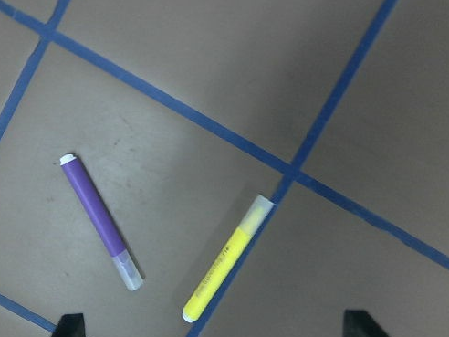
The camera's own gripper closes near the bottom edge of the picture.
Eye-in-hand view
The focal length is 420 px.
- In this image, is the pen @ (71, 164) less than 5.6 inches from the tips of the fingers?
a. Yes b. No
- b
